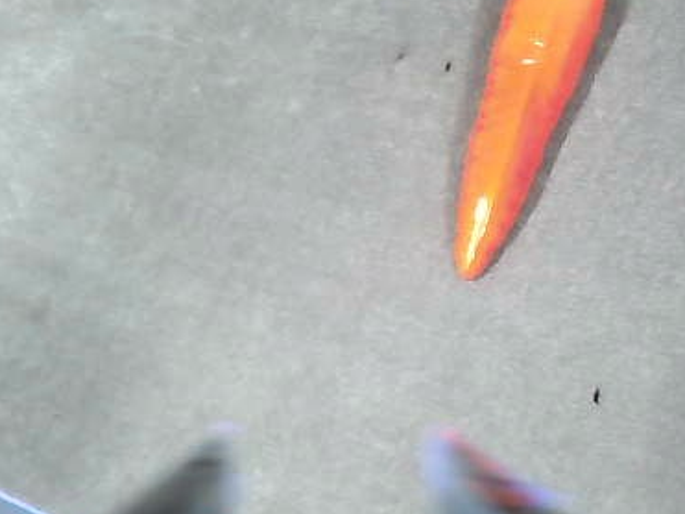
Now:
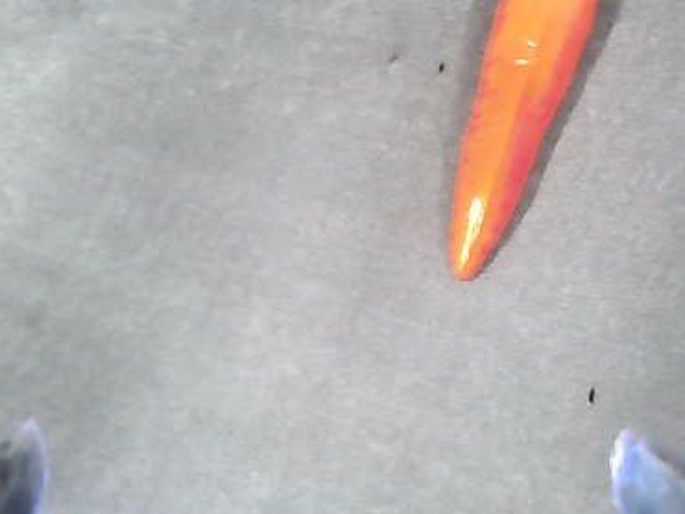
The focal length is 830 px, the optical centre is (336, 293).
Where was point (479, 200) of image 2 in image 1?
[485, 200]
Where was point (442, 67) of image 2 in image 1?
[448, 66]
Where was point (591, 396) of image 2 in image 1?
[596, 397]
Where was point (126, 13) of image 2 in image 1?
[132, 10]
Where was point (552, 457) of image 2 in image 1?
[557, 458]
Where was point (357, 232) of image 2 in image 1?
[362, 230]
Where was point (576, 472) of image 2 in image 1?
[581, 472]
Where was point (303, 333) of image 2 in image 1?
[308, 331]
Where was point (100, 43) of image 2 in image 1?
[106, 39]
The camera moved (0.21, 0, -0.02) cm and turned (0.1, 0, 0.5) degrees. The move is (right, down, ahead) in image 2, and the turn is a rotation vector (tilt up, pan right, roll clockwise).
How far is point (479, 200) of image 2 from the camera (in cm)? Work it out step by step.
Same point in image 1: (485, 200)
Lens distortion: small
With the camera's turn undone = (485, 200) rotated by (-0.1, 0, -0.5) degrees = (484, 200)
Parallax in x = 484 - 479 = 5 px, too small to triangulate
Depth: about 33.9 cm
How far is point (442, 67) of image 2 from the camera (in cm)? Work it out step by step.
Same point in image 1: (448, 66)
Lens distortion: small
With the camera's turn undone = (448, 66) rotated by (-0.1, 0, -0.5) degrees = (446, 67)
Parallax in x = 446 - 442 = 4 px, too small to triangulate
Depth: about 39.0 cm
